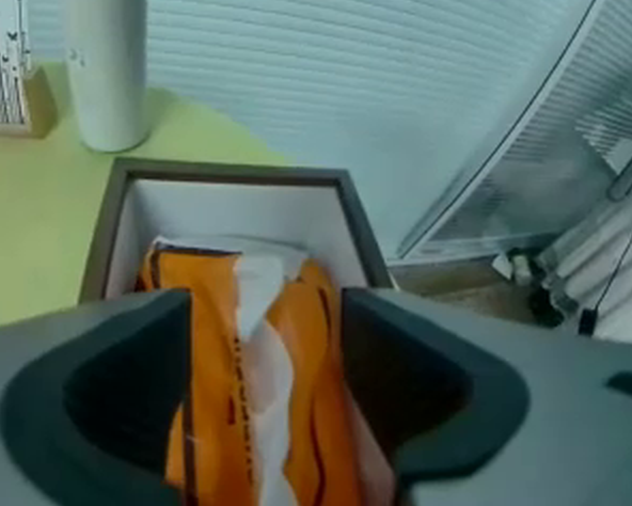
> Is a white flask visible? Answer yes or no.
Yes
> Is the surface at (x=359, y=95) more than 52 inches from where the picture was taken? Answer yes or no.
No
> Locate any box with one point.
(x=223, y=178)
